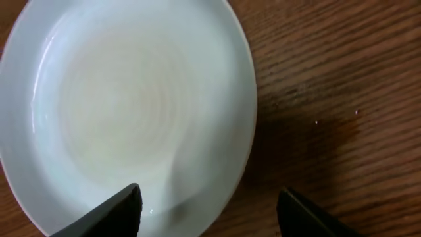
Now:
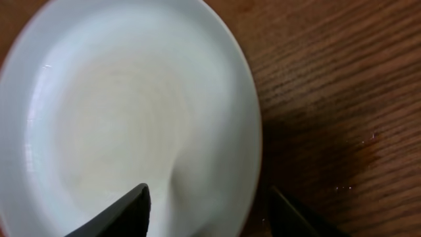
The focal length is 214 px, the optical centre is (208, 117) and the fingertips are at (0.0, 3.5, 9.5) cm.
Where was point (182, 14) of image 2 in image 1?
out of view
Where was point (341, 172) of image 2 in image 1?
[326, 144]
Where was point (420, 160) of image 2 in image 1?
[393, 135]
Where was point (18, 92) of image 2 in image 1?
[25, 61]
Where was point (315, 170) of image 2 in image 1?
[303, 142]
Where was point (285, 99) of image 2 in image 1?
[279, 77]
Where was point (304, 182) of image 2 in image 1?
[293, 152]
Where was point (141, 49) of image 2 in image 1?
[147, 27]
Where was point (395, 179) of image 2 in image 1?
[371, 151]
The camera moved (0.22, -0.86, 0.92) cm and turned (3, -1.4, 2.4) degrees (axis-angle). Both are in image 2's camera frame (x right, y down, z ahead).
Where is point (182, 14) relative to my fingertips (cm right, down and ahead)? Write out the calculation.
Match in image 1: out of view, so can't triangulate
Depth by eye ≈ 12.9 cm
Right of the camera = (x − centre x) × depth / focal length = (182 − 208) × 12.9 / 214 = -1.6 cm
Down from the camera = (y − centre y) × depth / focal length = (14 − 117) × 12.9 / 214 = -6.2 cm
Offset = (right, down, depth) − fingertips = (-1.6, -6.2, 12.9) − (0.0, 3.5, 9.5) = (-1.6, -9.7, 3.4) cm
Is that point where the fingertips would close? no
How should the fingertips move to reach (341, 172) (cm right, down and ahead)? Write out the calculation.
Match in image 1: (326, 144)
Lens distortion: small
Without the rotation = (326, 144) rotated by (-3, 1.4, -2.4) degrees = (335, 151)
Shift in y = 151 − 172 = -21 px
Pixels from centre = 151 − 117 = 34 px
Depth = (focal length × move down − pixels from centre × move ahead) / shift = (214 × (-0.86) − 34 × 0.92) / (-21) = (-184.04 − 31.28) / (-21) = -215.32 / (-21) = 10.3 cm
Right of the camera = (x − centre x) × depth / focal length = (341 − 208) × 10.3 / 214 = 6.4 cm
Down from the camera = (y − centre y) × depth / focal length = (172 − 117) × 10.3 / 214 = 2.6 cm
Offset = (right, down, depth) − fingertips = (6.4, 2.6, 10.3) − (0.0, 3.5, 9.5) = (6.4, -0.9, 0.8) cm
Is that point where the fingertips would close? no
